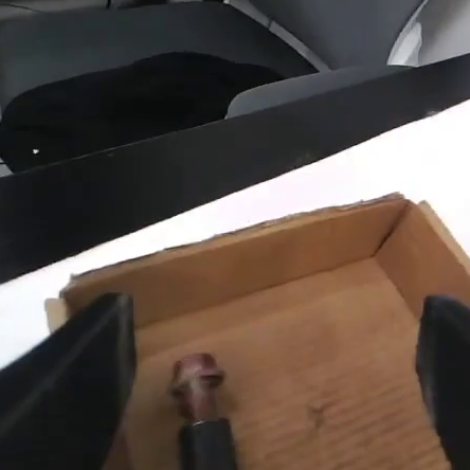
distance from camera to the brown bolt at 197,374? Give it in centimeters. 19.0 cm
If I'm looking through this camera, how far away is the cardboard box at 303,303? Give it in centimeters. 23.0 cm
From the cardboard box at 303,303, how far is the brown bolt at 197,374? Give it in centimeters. 6.0 cm
